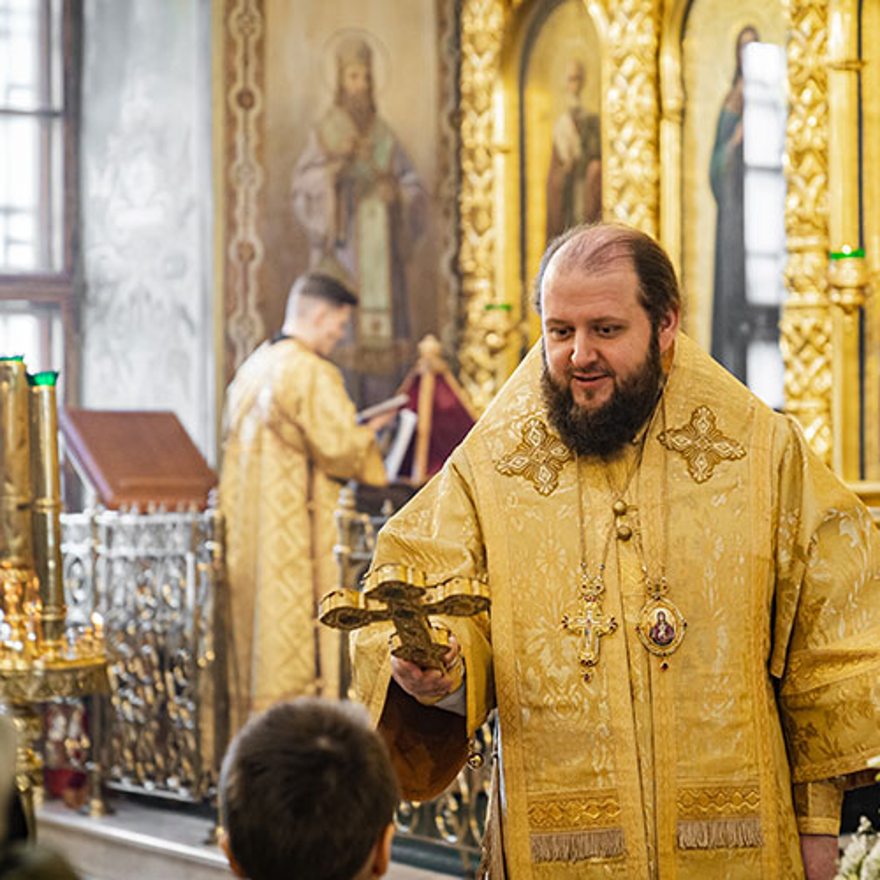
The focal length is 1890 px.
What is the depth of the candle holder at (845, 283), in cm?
807.8
